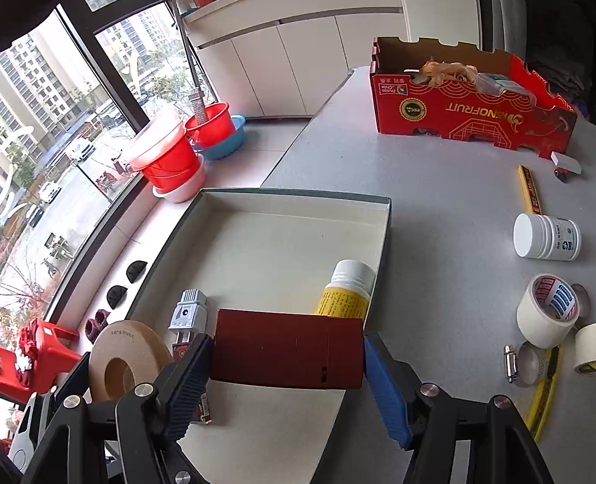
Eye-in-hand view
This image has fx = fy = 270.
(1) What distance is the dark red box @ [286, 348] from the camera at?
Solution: around 10.4 centimetres
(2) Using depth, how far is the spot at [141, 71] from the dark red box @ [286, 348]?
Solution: around 165.5 centimetres
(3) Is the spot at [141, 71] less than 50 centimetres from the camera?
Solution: nope
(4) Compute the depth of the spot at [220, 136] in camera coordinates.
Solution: around 132.6 centimetres
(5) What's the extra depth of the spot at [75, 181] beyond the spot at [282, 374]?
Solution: around 90.0 centimetres
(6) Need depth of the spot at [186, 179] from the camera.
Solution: around 120.6 centimetres
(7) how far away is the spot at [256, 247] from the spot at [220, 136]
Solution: around 127.8 centimetres
